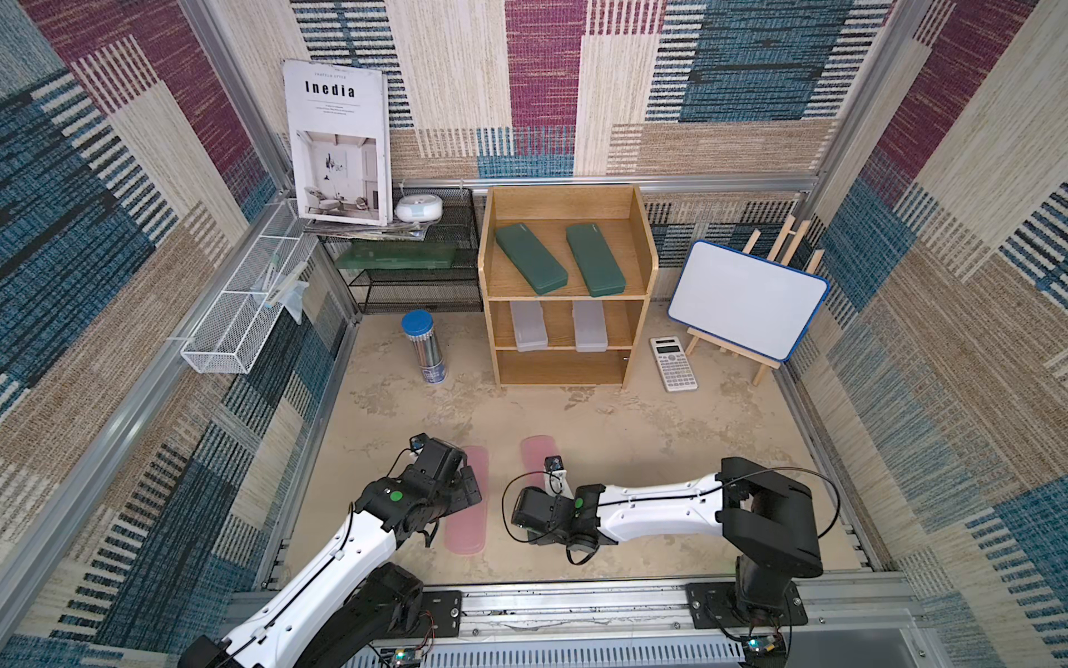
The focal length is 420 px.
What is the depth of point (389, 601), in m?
0.624
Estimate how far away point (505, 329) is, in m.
0.952
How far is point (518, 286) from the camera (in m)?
0.822
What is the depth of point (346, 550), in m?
0.496
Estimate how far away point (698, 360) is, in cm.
110.8
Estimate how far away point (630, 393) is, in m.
1.047
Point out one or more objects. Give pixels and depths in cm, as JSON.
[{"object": "white pencil case", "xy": [529, 327], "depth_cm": 93.3}, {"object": "white calculator", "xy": [673, 366], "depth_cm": 107.6}, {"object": "wooden three-tier shelf", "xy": [559, 273], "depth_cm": 81.6}]
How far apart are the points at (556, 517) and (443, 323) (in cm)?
70.8
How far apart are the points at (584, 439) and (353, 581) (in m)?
0.576
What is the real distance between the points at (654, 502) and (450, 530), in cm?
47.8
